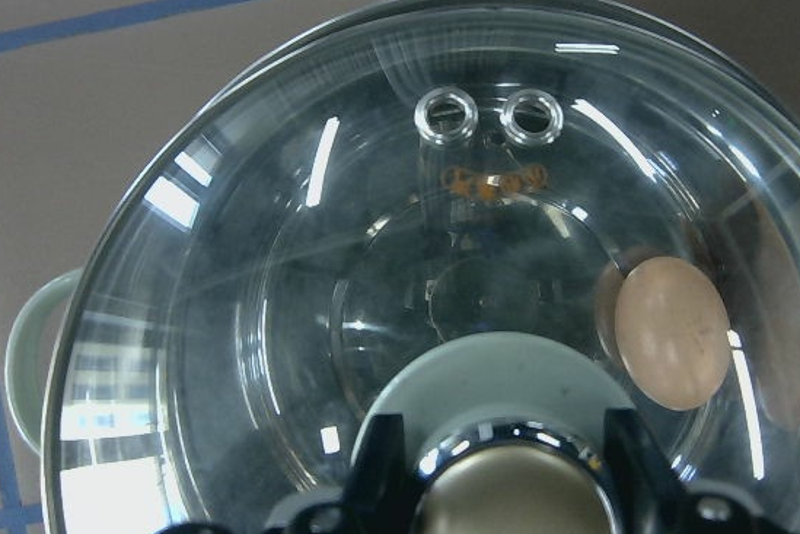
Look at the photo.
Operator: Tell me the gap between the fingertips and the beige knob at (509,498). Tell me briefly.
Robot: The gap from the gripper tips to the beige knob at (509,498) is around 3.1 cm.
